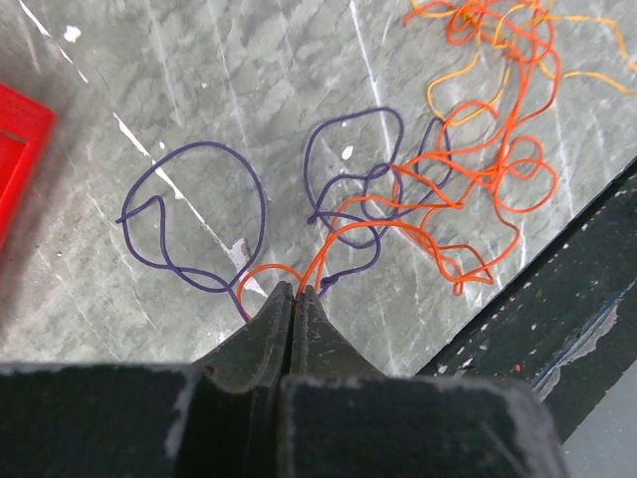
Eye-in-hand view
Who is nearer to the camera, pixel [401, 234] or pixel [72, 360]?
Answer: Pixel [72, 360]
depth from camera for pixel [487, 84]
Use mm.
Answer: ~264 millimetres
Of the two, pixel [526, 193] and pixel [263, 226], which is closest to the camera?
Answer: Pixel [263, 226]
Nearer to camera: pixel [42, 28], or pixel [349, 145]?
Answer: Pixel [42, 28]
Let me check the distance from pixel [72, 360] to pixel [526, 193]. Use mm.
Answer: ~279 millimetres
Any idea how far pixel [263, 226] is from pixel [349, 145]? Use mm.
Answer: ~66 millimetres
